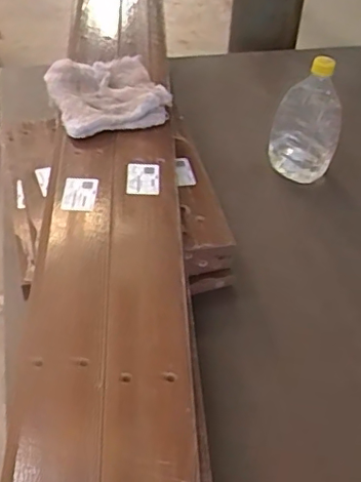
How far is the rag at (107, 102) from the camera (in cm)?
87.8
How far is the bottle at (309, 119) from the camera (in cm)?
93.9
